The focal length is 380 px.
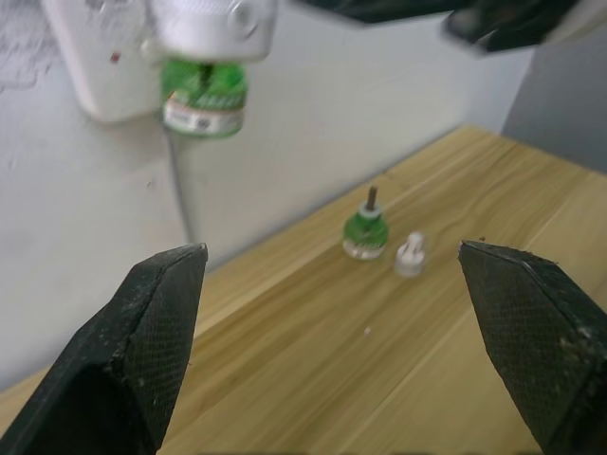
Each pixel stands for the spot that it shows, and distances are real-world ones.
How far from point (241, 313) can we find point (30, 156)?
0.199 meters

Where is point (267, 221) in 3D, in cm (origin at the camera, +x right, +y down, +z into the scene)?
(-3.6, -0.3, 41.3)

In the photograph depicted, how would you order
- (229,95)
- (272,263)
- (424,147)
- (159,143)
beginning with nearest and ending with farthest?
1. (229,95)
2. (159,143)
3. (272,263)
4. (424,147)

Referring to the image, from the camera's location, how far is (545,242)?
0.405 metres

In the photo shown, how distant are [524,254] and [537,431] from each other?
0.035 meters

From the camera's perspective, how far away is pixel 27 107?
20.5 cm

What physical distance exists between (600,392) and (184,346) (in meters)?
0.077

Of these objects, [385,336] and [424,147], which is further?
[424,147]

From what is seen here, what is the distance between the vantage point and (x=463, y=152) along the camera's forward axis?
53.8 cm

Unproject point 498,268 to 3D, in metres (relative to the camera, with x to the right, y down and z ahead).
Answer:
(0.045, 0.010, 0.084)

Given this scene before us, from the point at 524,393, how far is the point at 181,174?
274 millimetres

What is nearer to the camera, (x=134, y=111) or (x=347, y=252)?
(x=134, y=111)

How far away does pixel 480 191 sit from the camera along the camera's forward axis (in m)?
0.469

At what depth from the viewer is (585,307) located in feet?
0.215

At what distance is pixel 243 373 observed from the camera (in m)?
0.296

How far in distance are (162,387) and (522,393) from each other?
0.070 m

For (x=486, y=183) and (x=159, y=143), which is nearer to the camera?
(x=159, y=143)

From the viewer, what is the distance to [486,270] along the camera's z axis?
0.295ft

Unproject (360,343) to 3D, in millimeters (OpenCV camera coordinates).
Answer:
(51, 101, 315)

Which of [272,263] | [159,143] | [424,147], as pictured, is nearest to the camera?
[159,143]

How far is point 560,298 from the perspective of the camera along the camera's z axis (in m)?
0.068

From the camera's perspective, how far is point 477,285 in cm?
9.3

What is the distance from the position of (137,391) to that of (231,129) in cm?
15.7
